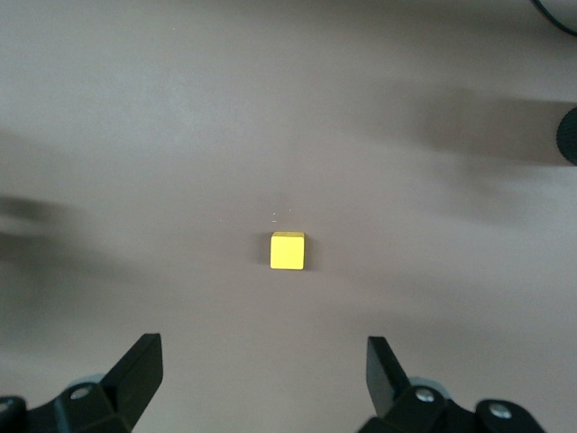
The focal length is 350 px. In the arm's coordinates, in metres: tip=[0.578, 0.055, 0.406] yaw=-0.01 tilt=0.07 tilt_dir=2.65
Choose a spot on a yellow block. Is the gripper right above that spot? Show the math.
Yellow block: at (288, 251)
Where the gripper would land: (295, 237)
Error right in the picture ≈ -0.011 m
Error up in the picture ≈ -0.021 m
Picture right, in the arm's axes = (cos(yaw), sin(yaw)) = (cos(-0.01), sin(-0.01)) = (1.000, -0.010)
Picture up, in the arm's axes = (-sin(yaw), cos(yaw)) = (0.010, 1.000)
Move = error right × picture right + error up × picture up = -0.011 × (1.000, -0.010) + (-0.021) × (0.010, 1.000) = (-0.011, -0.021) m
Target = tip + move = (0.578, 0.055) + (-0.011, -0.021) = (0.567, 0.034) m
Distance to move = √((-0.011)² + (-0.021)²) = 0.024 m
Lined up (within 0.02 m)? 0.024 ≥ 0.02, so no
